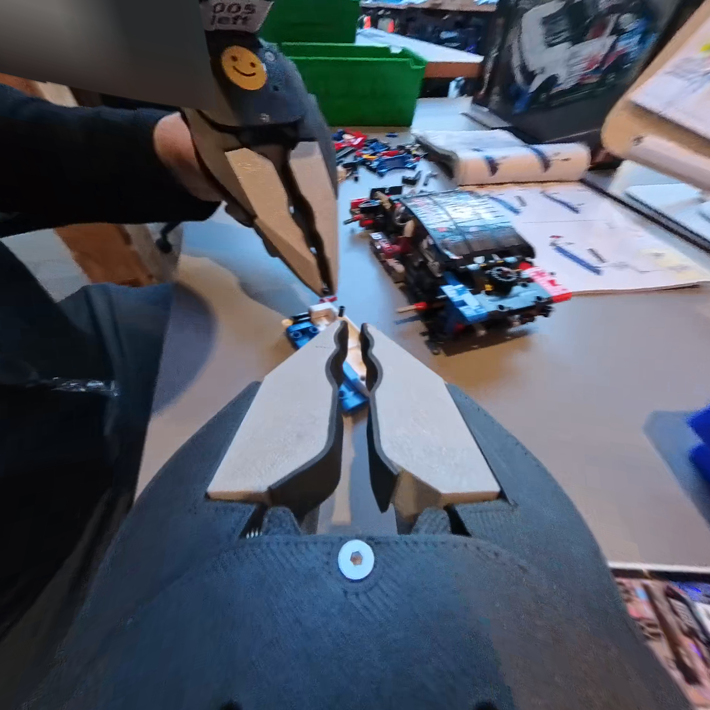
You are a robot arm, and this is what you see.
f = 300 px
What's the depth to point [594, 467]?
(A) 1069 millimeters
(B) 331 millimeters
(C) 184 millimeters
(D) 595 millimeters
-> C
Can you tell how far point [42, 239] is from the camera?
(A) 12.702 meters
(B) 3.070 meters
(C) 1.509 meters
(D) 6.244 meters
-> C
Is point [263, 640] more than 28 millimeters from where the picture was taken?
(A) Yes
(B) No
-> A
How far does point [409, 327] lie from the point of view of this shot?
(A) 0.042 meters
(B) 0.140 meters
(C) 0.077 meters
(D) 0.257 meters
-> D
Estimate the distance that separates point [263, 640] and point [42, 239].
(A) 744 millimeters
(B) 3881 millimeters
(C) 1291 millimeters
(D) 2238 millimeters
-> D
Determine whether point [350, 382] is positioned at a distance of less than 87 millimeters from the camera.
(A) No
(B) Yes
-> A
